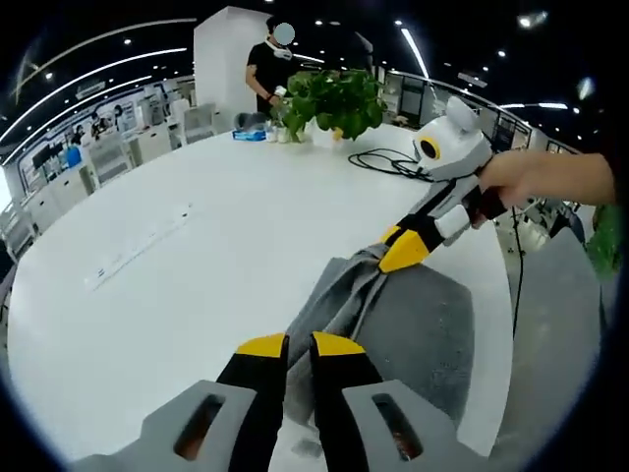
The range from the camera to the spot at (202,324) is 19 centimetres.
Comparing the spot at (154,219) and the spot at (163,114), the smaller distance from the camera belongs to the spot at (154,219).
The spot at (348,175) is at a depth of 50 centimetres.
The distance separating the spot at (163,114) and the spot at (191,128) is roughly 89 centimetres.
The straight-line distance between the spot at (348,175) and the spot at (154,219) is 46 centimetres.
The real-world distance between the spot at (202,324) and the spot at (424,108) is approximately 709 centimetres.
